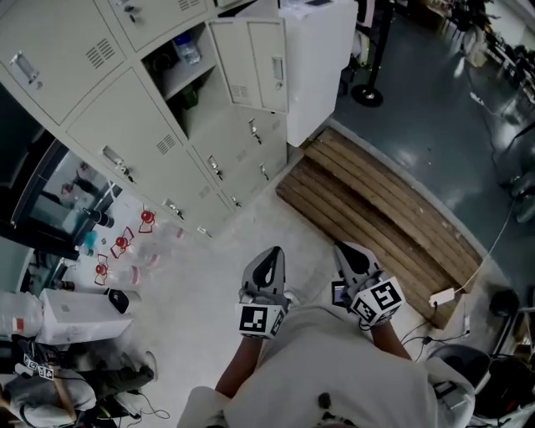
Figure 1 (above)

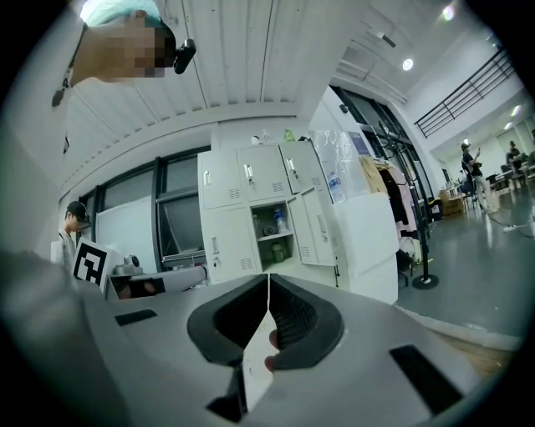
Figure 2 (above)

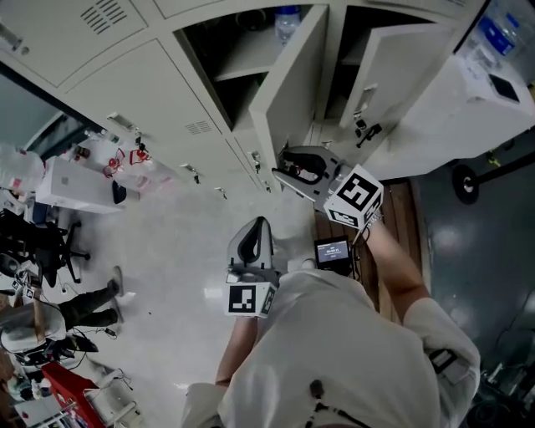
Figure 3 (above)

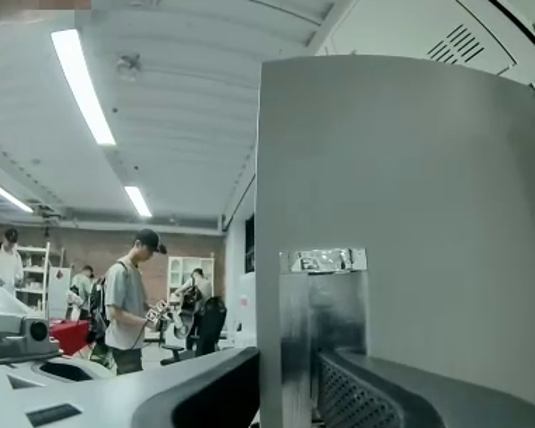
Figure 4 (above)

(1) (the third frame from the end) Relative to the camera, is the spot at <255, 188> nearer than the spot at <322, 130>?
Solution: Yes.
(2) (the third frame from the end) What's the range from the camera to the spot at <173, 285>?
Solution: 120 millimetres.
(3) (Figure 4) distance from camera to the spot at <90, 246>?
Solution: 4211 millimetres.
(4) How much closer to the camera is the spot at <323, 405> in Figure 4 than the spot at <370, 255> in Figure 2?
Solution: 612 millimetres.
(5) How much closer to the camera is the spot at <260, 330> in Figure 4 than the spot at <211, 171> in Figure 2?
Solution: 708 millimetres.
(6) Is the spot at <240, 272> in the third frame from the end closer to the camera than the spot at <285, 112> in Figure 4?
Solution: No.
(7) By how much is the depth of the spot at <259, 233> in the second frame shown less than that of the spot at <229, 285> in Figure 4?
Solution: 3123 millimetres.
